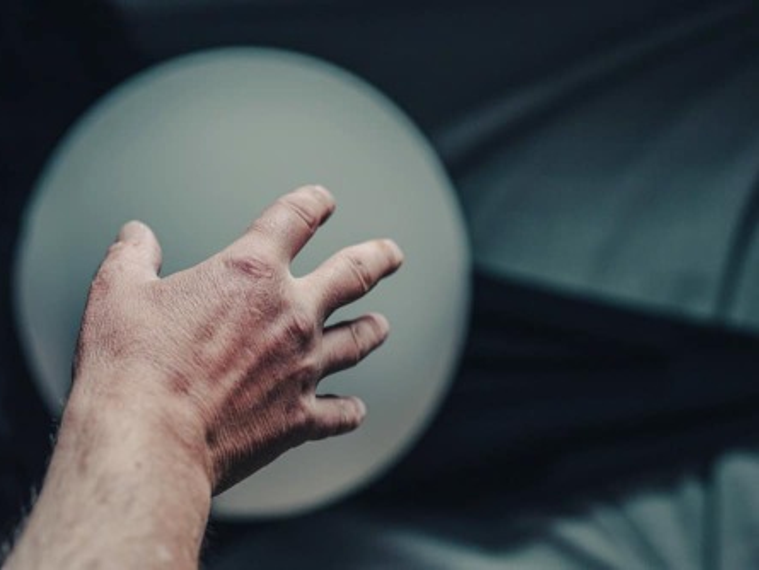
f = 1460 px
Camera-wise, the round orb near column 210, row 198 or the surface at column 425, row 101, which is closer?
the round orb near column 210, row 198
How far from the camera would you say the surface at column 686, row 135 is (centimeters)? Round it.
approx. 120cm
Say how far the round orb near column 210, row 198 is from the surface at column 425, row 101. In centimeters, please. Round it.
approx. 34cm
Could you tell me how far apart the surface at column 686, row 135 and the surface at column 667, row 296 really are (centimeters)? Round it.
approx. 13cm
